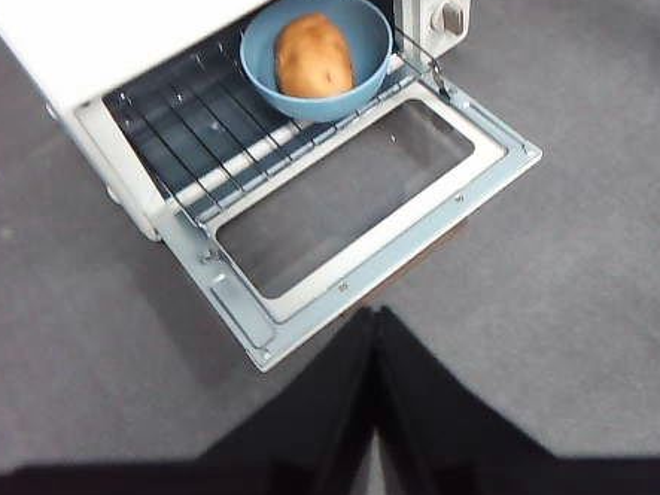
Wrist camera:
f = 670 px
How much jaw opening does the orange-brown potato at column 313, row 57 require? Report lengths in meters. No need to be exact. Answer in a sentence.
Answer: The breadth of the orange-brown potato at column 313, row 57 is about 0.06 m.
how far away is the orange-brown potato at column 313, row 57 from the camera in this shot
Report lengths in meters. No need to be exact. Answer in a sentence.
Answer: Measured from the camera, the orange-brown potato at column 313, row 57 is 0.55 m away.
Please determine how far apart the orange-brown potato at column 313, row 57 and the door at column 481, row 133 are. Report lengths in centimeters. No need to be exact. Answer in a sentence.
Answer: A string stretched from the orange-brown potato at column 313, row 57 to the door at column 481, row 133 would measure 16 cm.
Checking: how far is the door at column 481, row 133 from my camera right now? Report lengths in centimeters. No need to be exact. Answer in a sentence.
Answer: The door at column 481, row 133 appears at a camera distance of 59 cm.
